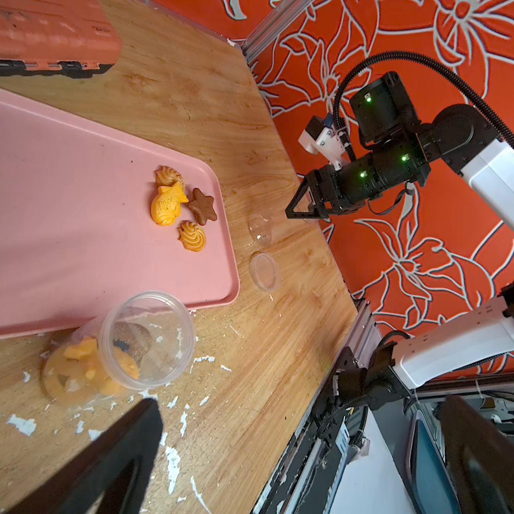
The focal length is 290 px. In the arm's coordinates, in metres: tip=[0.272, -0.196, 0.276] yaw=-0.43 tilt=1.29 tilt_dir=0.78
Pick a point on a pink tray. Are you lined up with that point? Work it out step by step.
Pink tray: at (32, 241)
Going straight down, the gripper lands at: (41, 451)
Error right in the image ≈ -0.076 m
Error up in the image ≈ 0.148 m
Image right, in the arm's axes = (cos(yaw), sin(yaw)) = (cos(-0.43), sin(-0.43)) = (0.909, -0.417)
Image up, in the arm's axes = (-sin(yaw), cos(yaw)) = (0.417, 0.909)
Move = error right × image right + error up × image up = -0.076 × (0.909, -0.417) + 0.148 × (0.417, 0.909) = (-0.007, 0.166) m
Goal = tip + move = (0.272, -0.196) + (-0.007, 0.166) = (0.265, -0.030) m
Length of the move = √((-0.007)² + 0.166²) = 0.166 m
Lined up (within 0.02 m)? 0.166 ≥ 0.02, so no
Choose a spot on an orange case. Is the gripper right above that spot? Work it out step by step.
Orange case: at (9, 36)
Going straight down, the gripper lands at: (41, 451)
Error right in the image ≈ -0.170 m
Error up in the image ≈ 0.277 m
Image right, in the arm's axes = (cos(yaw), sin(yaw)) = (cos(-0.43), sin(-0.43)) = (0.909, -0.417)
Image up, in the arm's axes = (-sin(yaw), cos(yaw)) = (0.417, 0.909)
Move = error right × image right + error up × image up = -0.170 × (0.909, -0.417) + 0.277 × (0.417, 0.909) = (-0.039, 0.323) m
Goal = tip + move = (0.272, -0.196) + (-0.039, 0.323) = (0.233, 0.127) m
Length of the move = √((-0.039)² + 0.323²) = 0.325 m
Lined up (within 0.02 m)? 0.325 ≥ 0.02, so no
